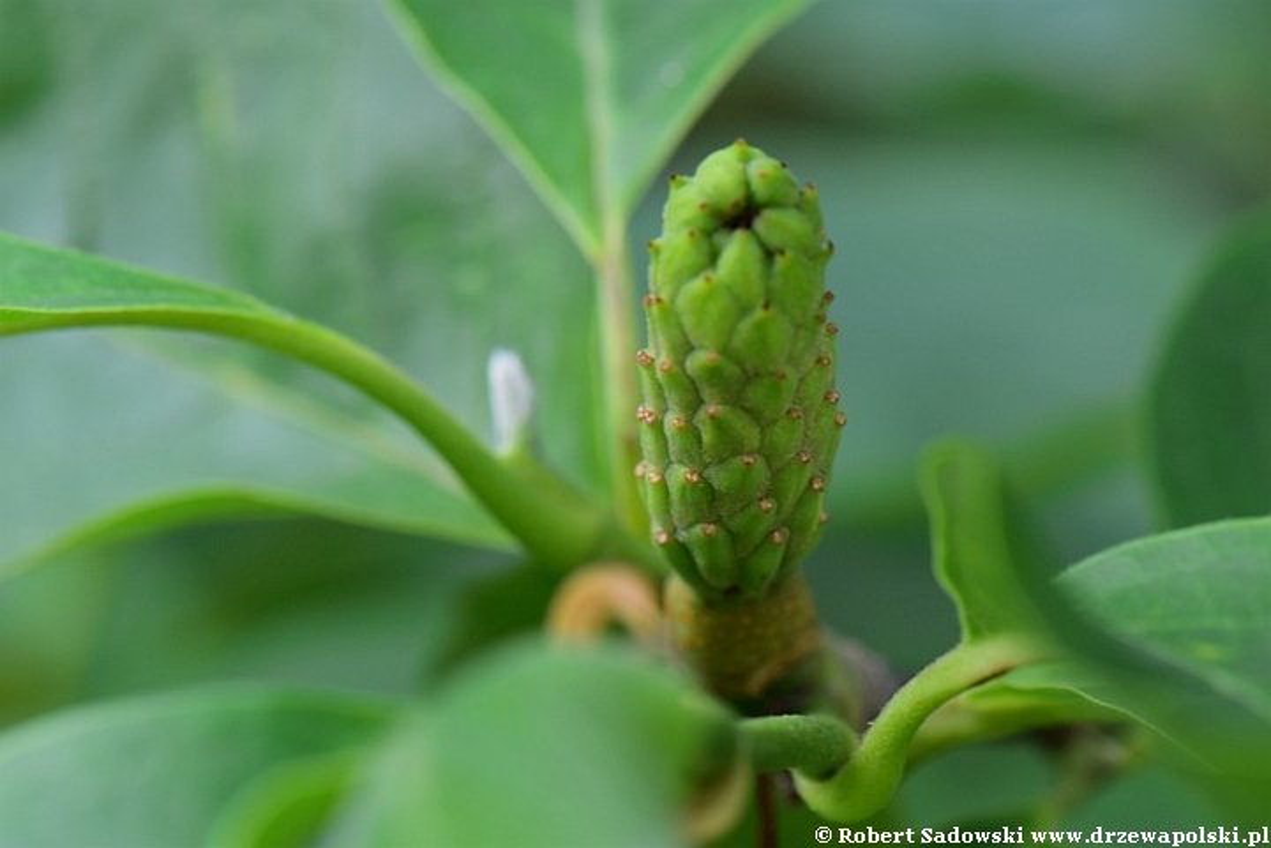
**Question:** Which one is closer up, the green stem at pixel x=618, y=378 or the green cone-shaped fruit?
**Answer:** the green cone-shaped fruit

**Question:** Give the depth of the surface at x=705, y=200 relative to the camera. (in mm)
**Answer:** approximately 166 millimetres

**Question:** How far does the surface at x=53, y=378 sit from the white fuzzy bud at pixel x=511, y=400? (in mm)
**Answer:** approximately 75 millimetres

